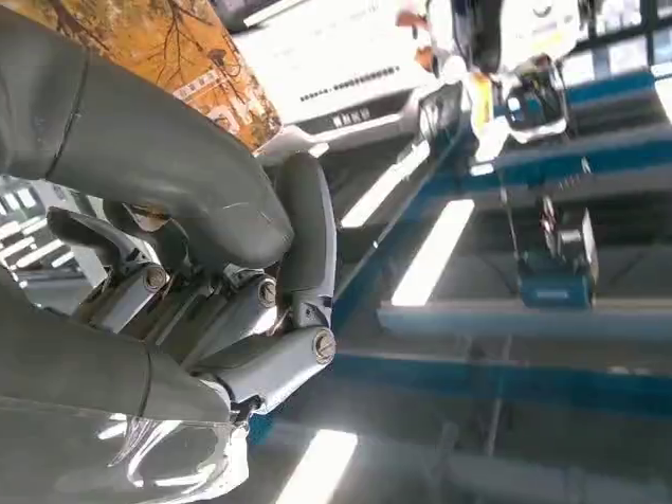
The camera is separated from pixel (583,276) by 1.95 m.
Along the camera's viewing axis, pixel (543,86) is 1.84 m out.
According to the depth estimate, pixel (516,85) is 1.88 m from the camera.
